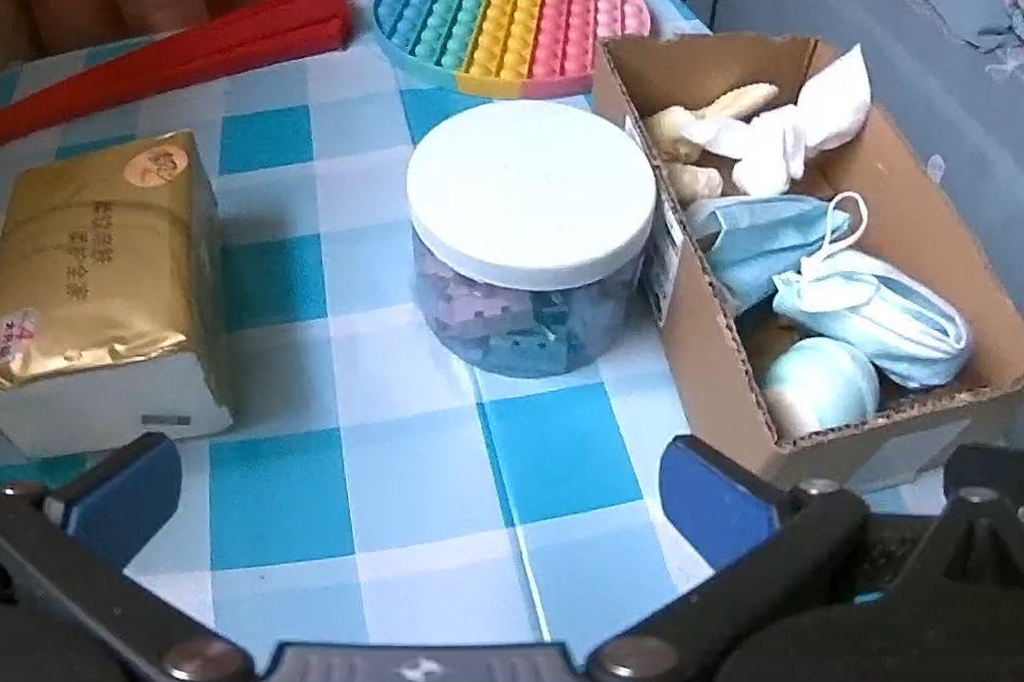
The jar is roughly 3.4 in across.
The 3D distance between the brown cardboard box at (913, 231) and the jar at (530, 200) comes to 7.4 in.
